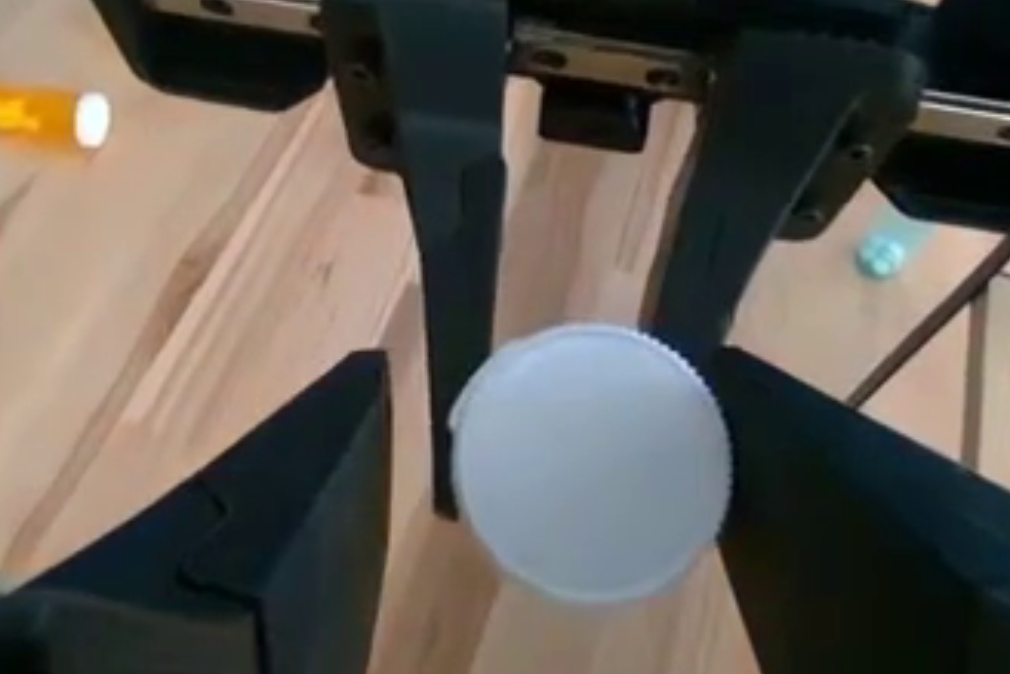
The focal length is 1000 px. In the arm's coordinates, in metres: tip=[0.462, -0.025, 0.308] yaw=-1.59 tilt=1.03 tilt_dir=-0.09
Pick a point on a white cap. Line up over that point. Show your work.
White cap: pixel (586, 466)
Going straight down, the gripper lands at: (564, 386)
Offset right in the picture ≈ 0.000 m
Offset up in the picture ≈ -0.013 m
Picture right, in the arm's axes = (cos(yaw), sin(yaw)) = (cos(-1.59), sin(-1.59)) = (-0.019, -1.000)
Picture up, in the arm's axes = (-sin(yaw), cos(yaw)) = (1.000, -0.019)
Move = offset right × picture right + offset up × picture up = 0.000 × (-0.019, -1.000) + (-0.013) × (1.000, -0.019) = (-0.013, 0.000) m
Target = tip + move = (0.462, -0.025) + (-0.013, 0.000) = (0.449, -0.025) m
Length of the move = √((-0.013)² + 0.000²) = 0.013 m
Lined up to begin with (within 0.02 m)? 0.013 < 0.02, so yes
